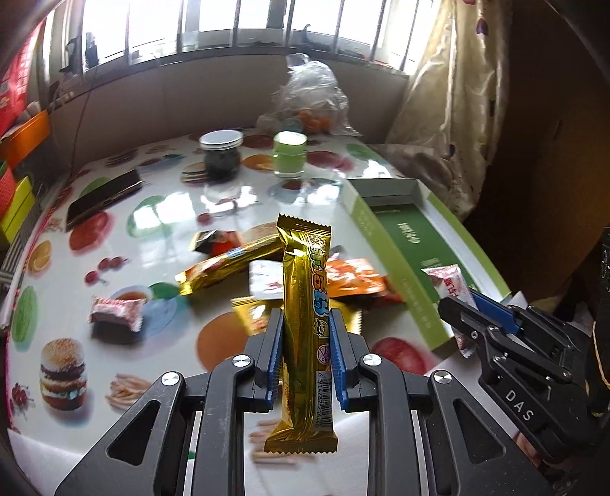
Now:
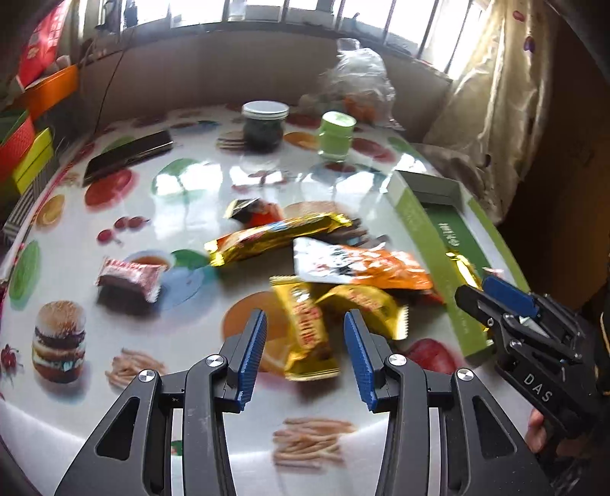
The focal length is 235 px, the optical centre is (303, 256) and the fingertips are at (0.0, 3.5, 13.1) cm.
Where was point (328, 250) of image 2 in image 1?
[280, 269]
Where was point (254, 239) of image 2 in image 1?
[215, 267]
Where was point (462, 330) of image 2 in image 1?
[424, 325]
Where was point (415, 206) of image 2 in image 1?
[367, 212]
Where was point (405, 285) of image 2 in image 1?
[357, 291]
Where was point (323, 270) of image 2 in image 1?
[275, 288]
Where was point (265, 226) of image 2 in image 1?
[224, 253]
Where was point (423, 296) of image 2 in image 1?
[378, 298]
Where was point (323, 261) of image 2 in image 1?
[275, 280]
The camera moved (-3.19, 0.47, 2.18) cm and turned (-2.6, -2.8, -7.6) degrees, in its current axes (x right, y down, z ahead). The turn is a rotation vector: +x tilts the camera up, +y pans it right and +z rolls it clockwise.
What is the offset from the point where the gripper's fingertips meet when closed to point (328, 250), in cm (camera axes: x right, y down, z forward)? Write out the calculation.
In image 1: (280, 269)
Lens distortion: small
Corrected for the turn = (280, 269) rotated by (2.6, 2.8, 7.6) degrees = (291, 256)
Parallax in x = 291 - 328 = -37 px
Pixels from centre = 291 - 303 = -12 px
Depth = (focal length × move right - pixels from centre × move ahead) / parallax = (235 × (-3.19) - (-12) × 2.18) / (-37) = (-749.65 - (-26.16)) / (-37) = -723.49 / (-37) = 19.6 cm
Right of the camera = (x - centre x) × depth / focal length = (328 - 303) × 19.6 / 235 = 2.1 cm
Down from the camera = (y - centre y) × depth / focal length = (250 - 256) × 19.6 / 235 = -0.5 cm
From the fingertips = (right, down, depth) - fingertips = (2.1, -0.5, 19.6) - (0.0, 3.5, 13.1) = (2.1, -4.0, 6.5) cm
Between the fingers? no
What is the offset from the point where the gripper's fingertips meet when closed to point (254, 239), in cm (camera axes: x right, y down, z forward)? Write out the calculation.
In image 1: (215, 267)
Lens distortion: too large to triangulate
Depth ≈ 19.3 cm
Right of the camera = (x - centre x) × depth / focal length = (254 - 303) × 19.3 / 235 = -4.0 cm
Down from the camera = (y - centre y) × depth / focal length = (239 - 256) × 19.3 / 235 = -1.4 cm
From the fingertips = (right, down, depth) - fingertips = (-4.0, -1.4, 19.3) - (0.0, 3.5, 13.1) = (-4.0, -4.9, 6.2) cm
Between the fingers? no
